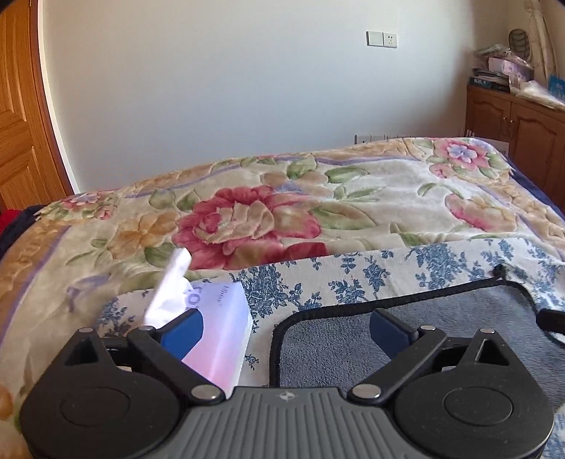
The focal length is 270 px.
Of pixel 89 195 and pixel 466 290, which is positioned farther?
pixel 89 195

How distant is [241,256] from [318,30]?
126.2cm

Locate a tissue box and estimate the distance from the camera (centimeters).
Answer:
(220, 325), 19.8 centimeters

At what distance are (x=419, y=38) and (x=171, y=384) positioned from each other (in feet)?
5.53

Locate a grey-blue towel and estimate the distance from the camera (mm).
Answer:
(450, 325), 215 mm

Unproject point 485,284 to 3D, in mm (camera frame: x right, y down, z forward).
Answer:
(239, 60, 251)

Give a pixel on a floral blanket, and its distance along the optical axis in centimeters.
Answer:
(285,215), 47.5 centimeters

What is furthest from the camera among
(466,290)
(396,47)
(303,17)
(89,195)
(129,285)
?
(396,47)

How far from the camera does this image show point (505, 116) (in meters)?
0.96

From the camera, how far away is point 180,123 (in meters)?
1.29

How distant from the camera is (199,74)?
1.17 m

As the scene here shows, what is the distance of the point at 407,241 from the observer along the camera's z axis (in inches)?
13.87

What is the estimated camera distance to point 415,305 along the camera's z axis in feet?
0.80

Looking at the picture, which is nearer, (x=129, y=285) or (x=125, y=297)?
(x=125, y=297)

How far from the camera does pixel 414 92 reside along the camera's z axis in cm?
125.5

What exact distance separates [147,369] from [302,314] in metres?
0.20

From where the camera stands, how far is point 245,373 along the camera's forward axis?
213 millimetres

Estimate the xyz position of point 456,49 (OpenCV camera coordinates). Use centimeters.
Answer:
(99.3, -107.8, 108.4)

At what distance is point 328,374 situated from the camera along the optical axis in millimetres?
196

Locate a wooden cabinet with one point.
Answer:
(524, 134)

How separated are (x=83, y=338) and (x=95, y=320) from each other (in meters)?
0.29

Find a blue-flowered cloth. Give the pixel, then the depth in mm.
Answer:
[359, 277], 301 mm
